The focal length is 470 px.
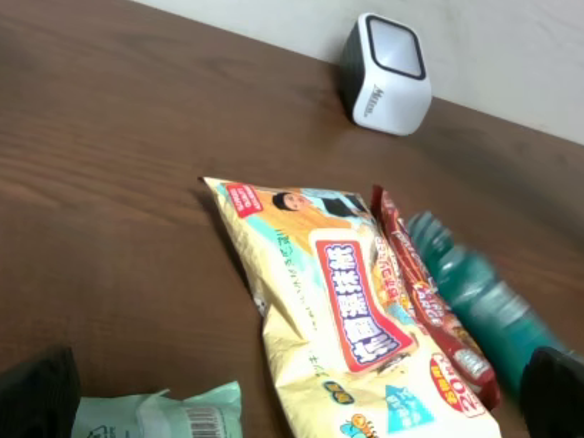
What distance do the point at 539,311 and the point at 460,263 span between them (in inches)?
4.55

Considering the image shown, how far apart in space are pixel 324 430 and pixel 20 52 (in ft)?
1.22

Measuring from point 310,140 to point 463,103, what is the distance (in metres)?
0.34

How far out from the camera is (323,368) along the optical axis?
9.65 inches

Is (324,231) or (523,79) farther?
(523,79)

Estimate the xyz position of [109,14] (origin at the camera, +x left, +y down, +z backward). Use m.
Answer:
(0.189, -0.211, -0.475)

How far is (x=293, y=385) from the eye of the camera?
9.20 inches

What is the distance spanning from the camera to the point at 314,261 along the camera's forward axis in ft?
0.91

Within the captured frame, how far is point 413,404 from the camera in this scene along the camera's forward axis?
0.24 meters

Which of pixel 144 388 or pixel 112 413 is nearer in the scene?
pixel 112 413

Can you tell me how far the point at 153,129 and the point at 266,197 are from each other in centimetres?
13.8

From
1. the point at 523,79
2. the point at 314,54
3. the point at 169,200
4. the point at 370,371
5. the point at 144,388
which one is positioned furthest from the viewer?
the point at 523,79

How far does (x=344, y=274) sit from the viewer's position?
284mm

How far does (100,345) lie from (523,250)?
1.297 feet

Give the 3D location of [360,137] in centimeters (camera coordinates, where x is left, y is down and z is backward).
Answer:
(-7.3, -8.6, -49.1)

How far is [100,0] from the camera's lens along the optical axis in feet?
1.61

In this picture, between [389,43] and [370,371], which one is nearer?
[370,371]

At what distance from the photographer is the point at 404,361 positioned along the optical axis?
255 mm

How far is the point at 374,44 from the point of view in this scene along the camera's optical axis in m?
0.49

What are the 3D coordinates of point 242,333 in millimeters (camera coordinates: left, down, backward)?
(29, 66, -272)

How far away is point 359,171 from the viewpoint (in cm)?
44.5

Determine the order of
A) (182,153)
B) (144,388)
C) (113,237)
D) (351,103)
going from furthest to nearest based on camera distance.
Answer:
(351,103), (182,153), (113,237), (144,388)

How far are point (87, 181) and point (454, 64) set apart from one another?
1.688ft
